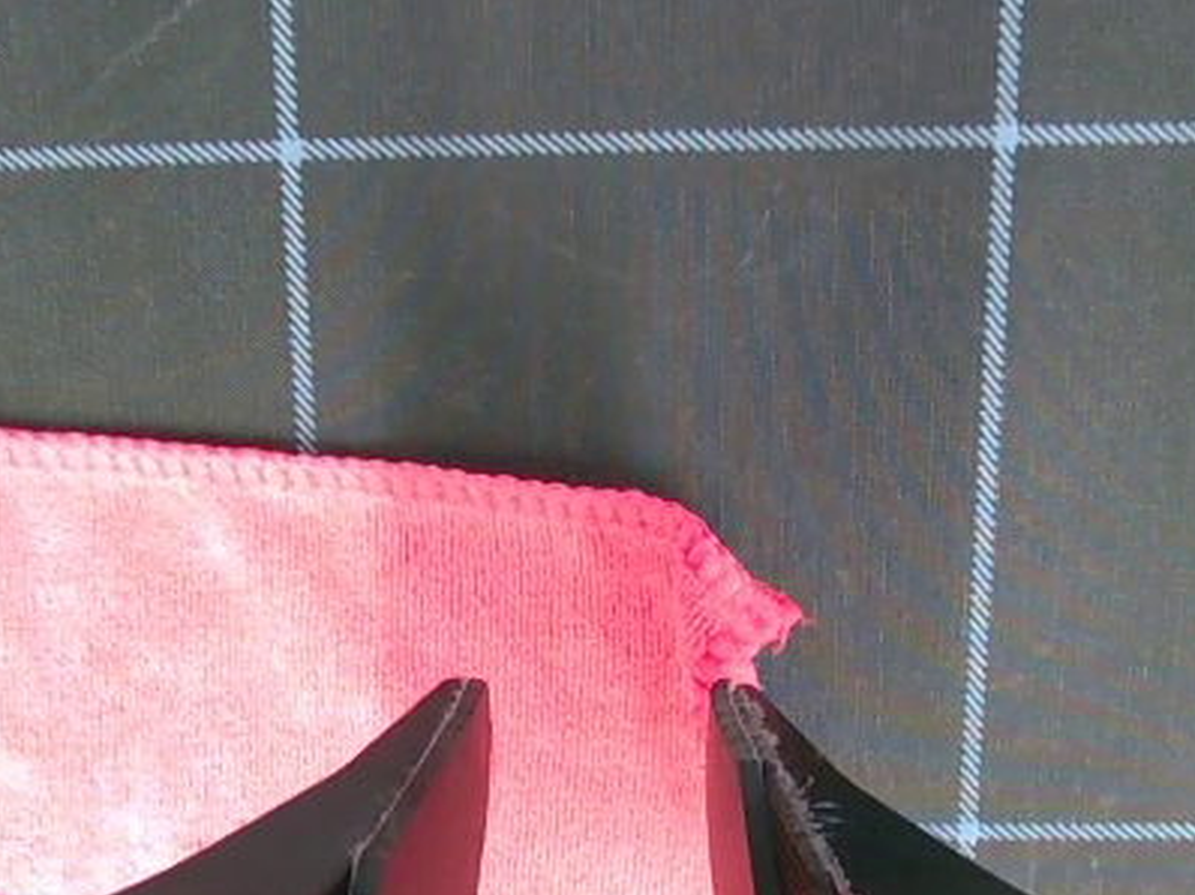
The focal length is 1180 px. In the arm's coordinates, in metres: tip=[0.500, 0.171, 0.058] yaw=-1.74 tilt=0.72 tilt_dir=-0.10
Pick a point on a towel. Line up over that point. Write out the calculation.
Towel: at (25, 662)
Where the gripper would land: (608, 649)
Error right in the image: about -0.095 m
Error up in the image: about -0.005 m
Image right, in the arm's axes = (cos(yaw), sin(yaw)) = (cos(-1.74), sin(-1.74)) = (-0.168, -0.986)
Image up, in the arm's axes = (-sin(yaw), cos(yaw)) = (0.986, -0.168)
Move = error right * image right + error up * image up = -0.095 * (-0.168, -0.986) + (-0.005) * (0.986, -0.168) = (0.011, 0.095) m
Goal = tip + move = (0.500, 0.171) + (0.011, 0.095) = (0.511, 0.266) m
Distance to move = sqrt(0.011^2 + 0.095^2) = 0.096 m
Lined up before the move (within 0.02 m)? 0.096 >= 0.02, so no
